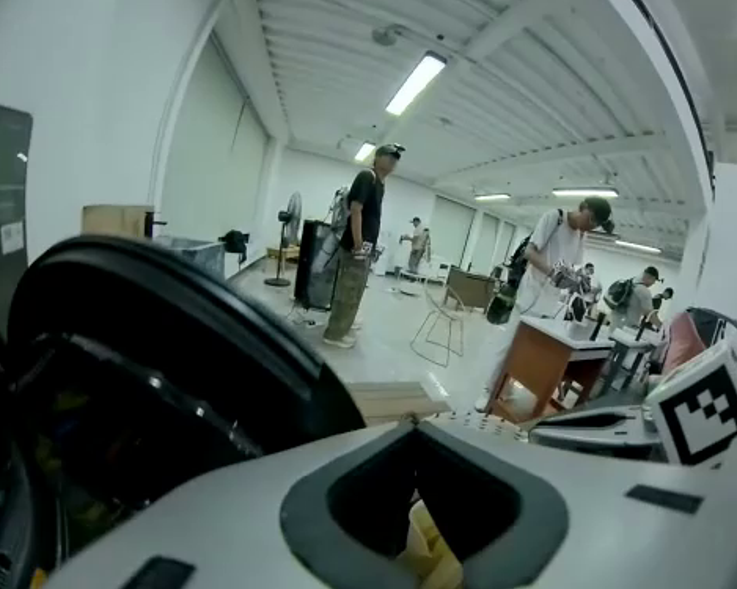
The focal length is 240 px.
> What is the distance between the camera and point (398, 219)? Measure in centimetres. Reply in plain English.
The camera is 548 cm from point (398, 219).
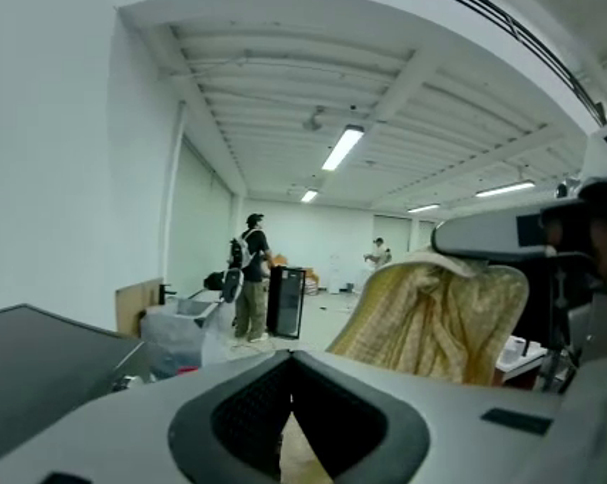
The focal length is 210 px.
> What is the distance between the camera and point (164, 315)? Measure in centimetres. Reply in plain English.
The camera is 137 cm from point (164, 315).
